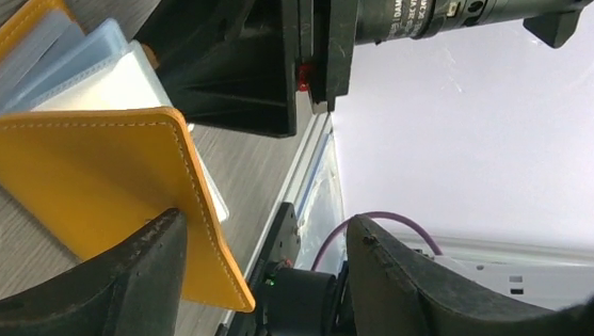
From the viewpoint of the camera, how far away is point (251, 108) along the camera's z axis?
0.697 ft

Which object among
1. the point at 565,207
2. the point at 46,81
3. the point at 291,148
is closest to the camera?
the point at 46,81

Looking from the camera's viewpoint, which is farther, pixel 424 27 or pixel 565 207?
pixel 565 207

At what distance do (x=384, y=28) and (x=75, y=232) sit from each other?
0.471 feet

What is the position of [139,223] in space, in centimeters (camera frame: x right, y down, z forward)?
(-5.5, 1.9, 15.7)

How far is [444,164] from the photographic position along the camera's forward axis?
2.185 ft

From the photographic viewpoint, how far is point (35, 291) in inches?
3.15

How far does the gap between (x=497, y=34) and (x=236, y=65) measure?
1.427 ft

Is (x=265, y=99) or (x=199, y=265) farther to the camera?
(x=265, y=99)

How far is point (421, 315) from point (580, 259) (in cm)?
74.1

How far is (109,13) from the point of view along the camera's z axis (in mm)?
218

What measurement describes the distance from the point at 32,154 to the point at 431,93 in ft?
1.744

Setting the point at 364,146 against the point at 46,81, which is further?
the point at 364,146

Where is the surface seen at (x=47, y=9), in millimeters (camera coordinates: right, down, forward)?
(-99, -63, 176)

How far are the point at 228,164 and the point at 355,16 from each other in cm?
21.3

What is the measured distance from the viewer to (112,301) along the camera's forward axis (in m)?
0.080

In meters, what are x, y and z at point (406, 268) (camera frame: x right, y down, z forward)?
(0.022, 0.020, 0.095)

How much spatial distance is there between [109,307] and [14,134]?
0.272 ft

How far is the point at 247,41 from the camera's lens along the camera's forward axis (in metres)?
0.175

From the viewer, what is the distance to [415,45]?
22.07 inches

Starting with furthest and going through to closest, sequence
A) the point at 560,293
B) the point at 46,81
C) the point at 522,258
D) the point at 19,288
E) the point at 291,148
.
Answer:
the point at 522,258 > the point at 291,148 > the point at 560,293 > the point at 19,288 > the point at 46,81

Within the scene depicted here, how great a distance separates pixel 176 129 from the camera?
0.398 feet

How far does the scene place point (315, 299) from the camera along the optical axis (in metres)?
0.387
